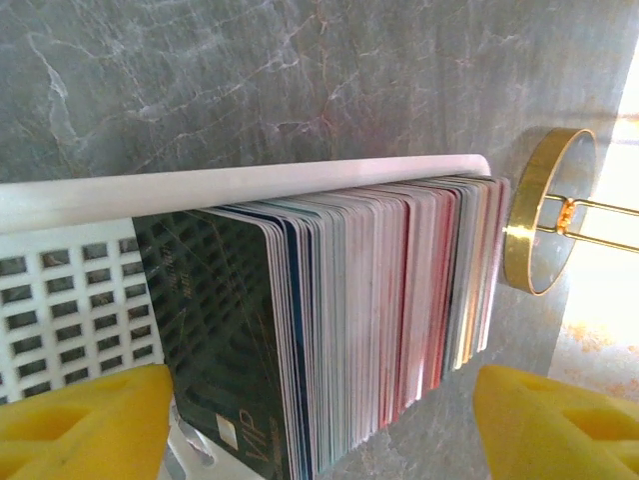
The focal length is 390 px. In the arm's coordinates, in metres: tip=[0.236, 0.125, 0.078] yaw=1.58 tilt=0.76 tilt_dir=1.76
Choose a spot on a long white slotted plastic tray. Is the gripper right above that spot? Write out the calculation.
Long white slotted plastic tray: pixel (78, 319)
Spot straight below the gripper: (302, 367)
Error right in the picture ≈ -0.037 m
Error up in the picture ≈ 0.005 m
Picture right, in the arm's axes = (cos(yaw), sin(yaw)) = (cos(1.58), sin(1.58)) = (-0.009, 1.000)
Picture up, in the arm's axes = (-sin(yaw), cos(yaw)) = (-1.000, -0.009)
Move = error right · picture right + error up · picture up = -0.037 · (-0.009, 1.000) + 0.005 · (-1.000, -0.009) = (-0.005, -0.037) m
New position = tip + move = (0.236, 0.125) + (-0.005, -0.037) = (0.231, 0.088) m
Distance to move = √((-0.005)² + (-0.037)²) = 0.037 m
Lined up (within 0.02 m)? 0.037 ≥ 0.02, so no
